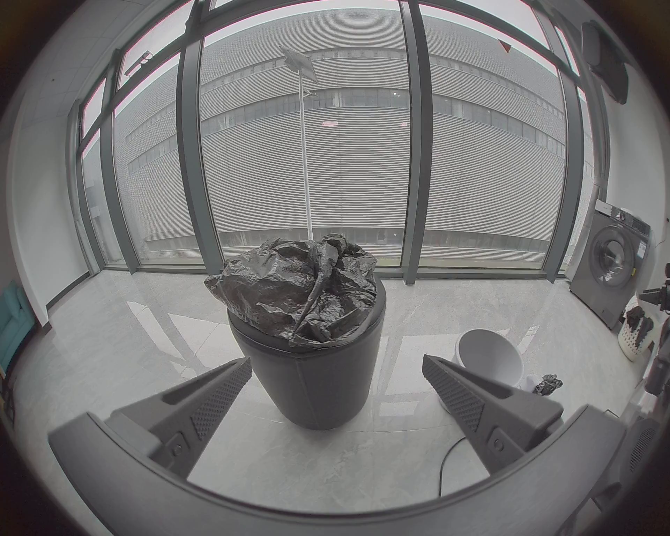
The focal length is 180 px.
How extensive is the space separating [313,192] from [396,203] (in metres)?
0.494

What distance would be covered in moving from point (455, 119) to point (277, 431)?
163.5 cm

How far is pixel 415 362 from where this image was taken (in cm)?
63.4

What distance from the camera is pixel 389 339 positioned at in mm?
743

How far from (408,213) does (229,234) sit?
119.6 centimetres

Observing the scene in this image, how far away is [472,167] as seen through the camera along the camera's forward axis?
2.761 ft

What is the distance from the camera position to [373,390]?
0.548 meters

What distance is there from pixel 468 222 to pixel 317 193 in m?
0.981

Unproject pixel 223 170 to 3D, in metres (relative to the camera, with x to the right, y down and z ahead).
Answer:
(-0.713, -0.631, 0.958)

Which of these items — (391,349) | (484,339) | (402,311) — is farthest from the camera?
(402,311)

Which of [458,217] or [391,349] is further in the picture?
[458,217]

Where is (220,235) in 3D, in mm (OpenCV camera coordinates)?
(-835, -246, 1174)

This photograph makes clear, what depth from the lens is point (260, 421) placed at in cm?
43.8

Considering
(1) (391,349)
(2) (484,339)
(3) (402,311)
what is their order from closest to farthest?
(2) (484,339)
(1) (391,349)
(3) (402,311)

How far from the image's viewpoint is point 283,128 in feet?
2.745

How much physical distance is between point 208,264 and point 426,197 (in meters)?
1.488

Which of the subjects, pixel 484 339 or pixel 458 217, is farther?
pixel 458 217

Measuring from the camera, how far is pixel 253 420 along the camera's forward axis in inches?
17.22

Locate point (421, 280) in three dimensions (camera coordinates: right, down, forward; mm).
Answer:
(557, 75, 1108)

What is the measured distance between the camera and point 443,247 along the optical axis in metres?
1.090

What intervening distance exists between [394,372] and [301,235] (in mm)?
918

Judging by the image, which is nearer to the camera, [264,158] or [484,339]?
[484,339]

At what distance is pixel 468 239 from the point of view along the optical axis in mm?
1042
